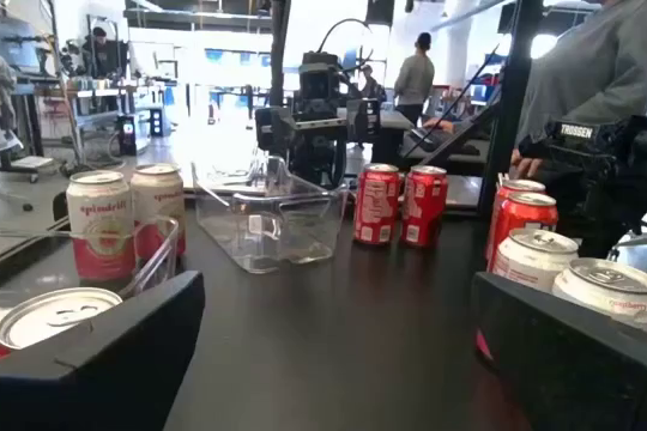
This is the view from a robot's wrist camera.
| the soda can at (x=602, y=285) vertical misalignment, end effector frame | down 2.8 in |
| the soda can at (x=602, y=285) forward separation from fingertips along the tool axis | 5.0 in |
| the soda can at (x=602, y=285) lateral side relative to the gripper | right |
